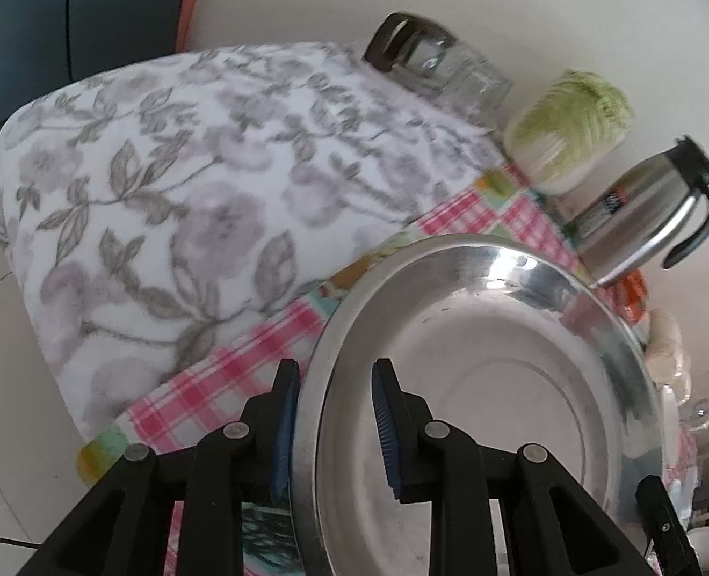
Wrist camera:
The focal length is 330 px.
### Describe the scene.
A large, shiny metal basin sits on a table covered with patterned cloths, with black gripper fingers in front of it. Behind it are a leafy cabbage, a metal jug with a black handle and a clear glass container. The wall behind is pale.

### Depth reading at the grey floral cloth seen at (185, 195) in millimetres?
196 mm

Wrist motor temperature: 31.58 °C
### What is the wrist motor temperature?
The wrist motor temperature is 31.58 °C.

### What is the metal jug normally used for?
Holding and pouring drinks

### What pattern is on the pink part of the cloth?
Checkered

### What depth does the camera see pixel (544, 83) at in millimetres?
443 mm

